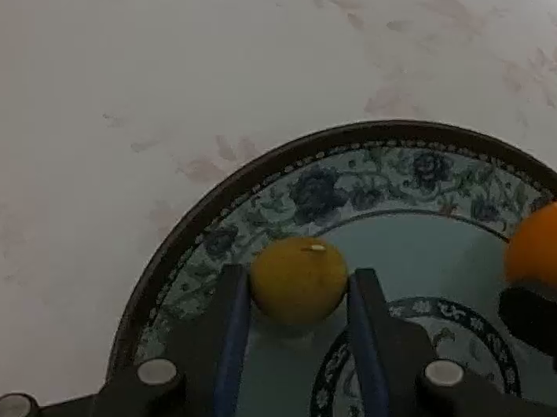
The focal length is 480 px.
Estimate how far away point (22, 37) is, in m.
0.165
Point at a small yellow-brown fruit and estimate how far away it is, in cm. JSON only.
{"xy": [298, 279], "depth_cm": 11.3}
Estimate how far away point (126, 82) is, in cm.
16.7
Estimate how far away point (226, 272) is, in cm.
11.3
